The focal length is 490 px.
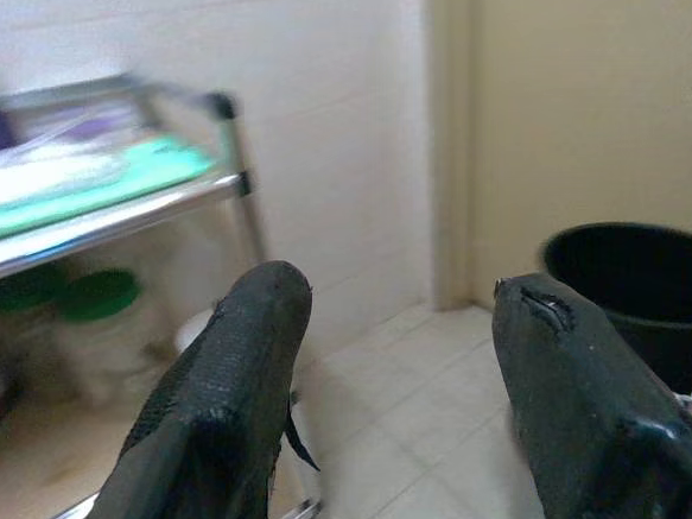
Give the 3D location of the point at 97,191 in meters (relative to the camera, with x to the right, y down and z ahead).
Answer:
(-0.273, -0.074, 0.539)

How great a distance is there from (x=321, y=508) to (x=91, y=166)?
73.0 centimetres

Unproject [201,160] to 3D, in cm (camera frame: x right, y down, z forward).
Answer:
(-17.6, -11.9, 59.2)

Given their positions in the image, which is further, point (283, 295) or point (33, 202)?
point (33, 202)

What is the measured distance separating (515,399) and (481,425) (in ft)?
3.353

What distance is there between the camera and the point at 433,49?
102.0cm

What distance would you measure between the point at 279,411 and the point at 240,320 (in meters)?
0.016

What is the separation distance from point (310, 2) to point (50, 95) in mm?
474

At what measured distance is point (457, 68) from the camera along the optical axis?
1042 mm

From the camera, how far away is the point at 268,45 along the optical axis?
890 millimetres

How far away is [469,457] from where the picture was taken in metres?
0.961

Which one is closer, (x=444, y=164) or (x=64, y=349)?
(x=64, y=349)

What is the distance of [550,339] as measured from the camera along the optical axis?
0.073m

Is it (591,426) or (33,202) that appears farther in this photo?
(33,202)

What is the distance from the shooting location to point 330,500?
0.932 metres

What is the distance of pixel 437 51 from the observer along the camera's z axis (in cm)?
102.0

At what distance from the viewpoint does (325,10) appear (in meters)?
0.921

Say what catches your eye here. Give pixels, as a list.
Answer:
- black bin [645,270]
